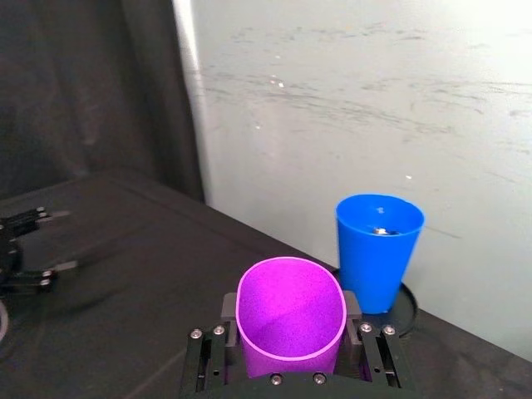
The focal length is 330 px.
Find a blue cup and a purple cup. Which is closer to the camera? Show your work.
Blue cup: pixel (378, 249), depth ≈ 22.0 cm
Purple cup: pixel (291, 321), depth ≈ 17.3 cm
Depths: 17.3 < 22.0
Closer to the camera: purple cup
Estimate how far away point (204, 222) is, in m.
0.577
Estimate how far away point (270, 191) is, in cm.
90.7
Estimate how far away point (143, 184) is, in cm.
73.4
